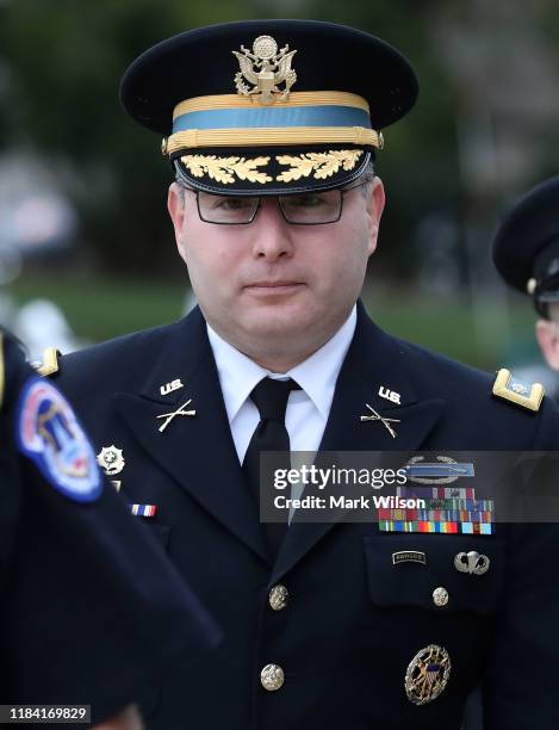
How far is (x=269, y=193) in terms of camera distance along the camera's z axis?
6082 millimetres

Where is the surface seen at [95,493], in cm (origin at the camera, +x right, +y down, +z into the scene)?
(-27, 19, 426)

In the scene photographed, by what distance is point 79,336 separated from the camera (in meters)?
32.3

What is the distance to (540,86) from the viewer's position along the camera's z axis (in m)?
75.3

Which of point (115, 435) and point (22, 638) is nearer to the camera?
point (22, 638)

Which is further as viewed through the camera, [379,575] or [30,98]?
[30,98]

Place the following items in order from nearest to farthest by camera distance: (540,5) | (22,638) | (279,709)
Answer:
(22,638) < (279,709) < (540,5)

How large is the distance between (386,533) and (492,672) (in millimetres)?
422

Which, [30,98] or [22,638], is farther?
[30,98]

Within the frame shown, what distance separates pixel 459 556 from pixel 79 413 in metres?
0.92

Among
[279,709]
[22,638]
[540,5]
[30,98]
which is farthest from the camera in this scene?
[540,5]

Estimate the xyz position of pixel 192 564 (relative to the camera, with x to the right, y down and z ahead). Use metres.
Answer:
(-0.18, 0.42, 6.19)

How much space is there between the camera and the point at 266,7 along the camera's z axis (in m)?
59.9

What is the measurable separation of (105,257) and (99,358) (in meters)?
53.6

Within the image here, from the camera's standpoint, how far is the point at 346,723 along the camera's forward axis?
20.1 ft

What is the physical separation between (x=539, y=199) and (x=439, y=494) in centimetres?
219

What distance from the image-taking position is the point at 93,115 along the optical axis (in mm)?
56406

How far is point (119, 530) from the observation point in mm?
4281

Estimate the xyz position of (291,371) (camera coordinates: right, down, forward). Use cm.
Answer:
(3, 1, 645)

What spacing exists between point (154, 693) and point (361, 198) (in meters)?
1.27

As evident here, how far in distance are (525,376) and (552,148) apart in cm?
4295

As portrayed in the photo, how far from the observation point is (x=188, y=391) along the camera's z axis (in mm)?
6582

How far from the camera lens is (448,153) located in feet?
207
